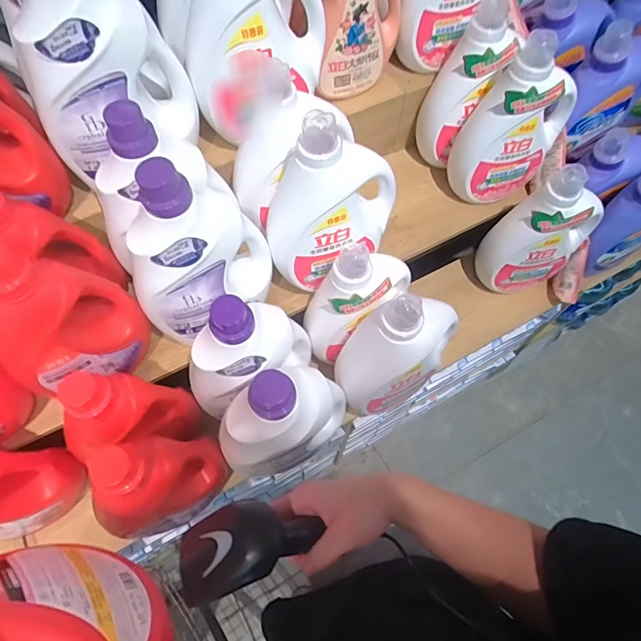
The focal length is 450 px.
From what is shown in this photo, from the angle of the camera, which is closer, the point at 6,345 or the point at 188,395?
the point at 6,345

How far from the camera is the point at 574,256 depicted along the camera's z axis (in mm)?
990

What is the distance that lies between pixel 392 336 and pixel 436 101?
556mm

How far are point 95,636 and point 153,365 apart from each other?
17.63 inches

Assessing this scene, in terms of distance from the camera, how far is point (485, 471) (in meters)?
1.718

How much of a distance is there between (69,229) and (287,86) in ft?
1.263

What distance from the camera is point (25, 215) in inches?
23.85

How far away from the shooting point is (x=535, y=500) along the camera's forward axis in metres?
1.716

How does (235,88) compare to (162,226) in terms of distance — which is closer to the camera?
(162,226)

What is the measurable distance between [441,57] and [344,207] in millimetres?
479

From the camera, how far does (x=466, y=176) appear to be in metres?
0.929

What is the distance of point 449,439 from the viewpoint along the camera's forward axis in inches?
68.64

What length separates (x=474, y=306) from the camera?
1097 mm

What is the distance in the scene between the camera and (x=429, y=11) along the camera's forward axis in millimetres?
827

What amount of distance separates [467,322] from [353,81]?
2.006 ft

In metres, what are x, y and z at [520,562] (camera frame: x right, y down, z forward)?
(0.182, 0.219, 0.411)

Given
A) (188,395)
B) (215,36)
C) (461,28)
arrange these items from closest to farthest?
(215,36)
(188,395)
(461,28)

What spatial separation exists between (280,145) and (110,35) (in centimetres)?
25.7

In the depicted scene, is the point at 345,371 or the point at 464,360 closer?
the point at 345,371

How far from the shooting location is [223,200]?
602 mm

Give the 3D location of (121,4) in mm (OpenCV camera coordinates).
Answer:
(-246, -391, 561)

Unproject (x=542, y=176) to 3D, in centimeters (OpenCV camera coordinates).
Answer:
(47.5, -30.9, 97.2)

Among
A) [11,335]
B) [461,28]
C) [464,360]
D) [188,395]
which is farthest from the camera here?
[464,360]
